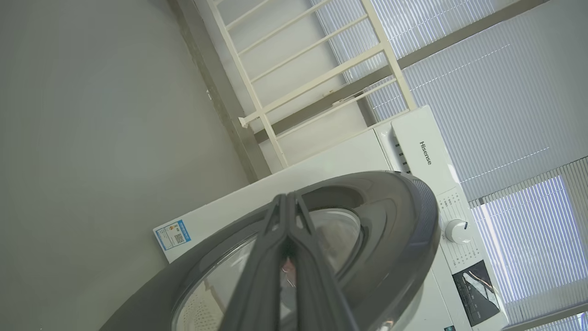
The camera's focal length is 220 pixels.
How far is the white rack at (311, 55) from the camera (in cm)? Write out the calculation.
Physical size ≈ 74.8 cm
Endpoints: (244, 84), (382, 26)
Apparent size = √((382 - 244)² + (84 - 26)²) = 150 px
Depth = focal length · physical size / apparent size = 220 · 74.8 / 150 = 109.7 cm
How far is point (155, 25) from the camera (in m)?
1.096
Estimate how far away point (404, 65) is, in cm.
116.9
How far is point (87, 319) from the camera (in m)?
0.425
